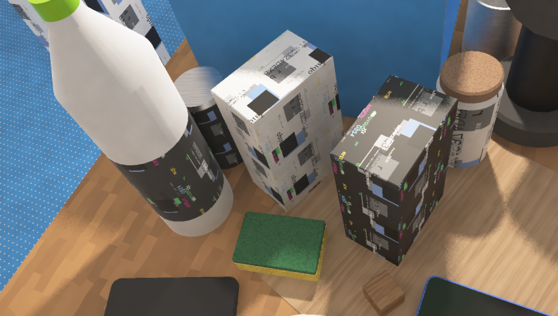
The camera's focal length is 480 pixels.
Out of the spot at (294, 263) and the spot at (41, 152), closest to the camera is the spot at (294, 263).
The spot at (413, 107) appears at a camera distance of 395 millimetres.
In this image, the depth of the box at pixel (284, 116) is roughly 439 millimetres.
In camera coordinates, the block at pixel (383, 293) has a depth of 449 millimetres.
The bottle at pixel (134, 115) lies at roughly 384 millimetres from the camera.
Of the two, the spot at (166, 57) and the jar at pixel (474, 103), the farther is the spot at (166, 57).
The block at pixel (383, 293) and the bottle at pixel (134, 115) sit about 276 millimetres from each other.
